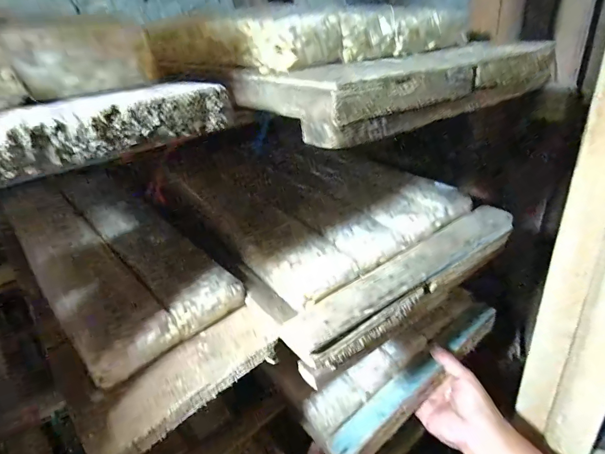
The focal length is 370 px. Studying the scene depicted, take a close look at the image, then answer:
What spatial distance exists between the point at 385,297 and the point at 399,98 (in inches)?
6.54

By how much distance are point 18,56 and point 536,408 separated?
62.9 cm

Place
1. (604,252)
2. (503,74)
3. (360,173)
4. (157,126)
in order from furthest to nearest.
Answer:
(360,173)
(604,252)
(503,74)
(157,126)

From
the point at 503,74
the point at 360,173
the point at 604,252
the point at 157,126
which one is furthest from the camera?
the point at 360,173

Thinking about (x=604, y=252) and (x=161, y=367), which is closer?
(x=161, y=367)

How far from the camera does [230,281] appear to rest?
348 mm

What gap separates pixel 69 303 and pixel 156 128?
22.5 centimetres

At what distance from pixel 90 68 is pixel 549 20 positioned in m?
0.672

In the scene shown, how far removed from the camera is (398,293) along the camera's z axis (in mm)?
325

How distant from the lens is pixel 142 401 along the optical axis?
285 mm

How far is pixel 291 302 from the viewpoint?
0.327 m

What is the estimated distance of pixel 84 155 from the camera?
0.173 metres

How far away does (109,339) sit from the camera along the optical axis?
29.6cm

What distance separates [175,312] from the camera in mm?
315

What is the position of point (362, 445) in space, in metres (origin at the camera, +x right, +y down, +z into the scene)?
(0.069, 0.247, 0.418)

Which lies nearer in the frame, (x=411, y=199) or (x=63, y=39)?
(x=63, y=39)

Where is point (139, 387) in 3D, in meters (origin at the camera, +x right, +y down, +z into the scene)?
(-0.125, 0.124, 0.294)

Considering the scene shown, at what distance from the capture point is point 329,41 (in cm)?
27.9

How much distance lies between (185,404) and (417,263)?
0.232 metres

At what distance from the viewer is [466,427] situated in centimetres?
43.6

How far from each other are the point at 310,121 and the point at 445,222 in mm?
245

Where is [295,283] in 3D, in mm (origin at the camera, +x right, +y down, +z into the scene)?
(-5, 50, 327)

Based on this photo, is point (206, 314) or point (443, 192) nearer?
point (206, 314)
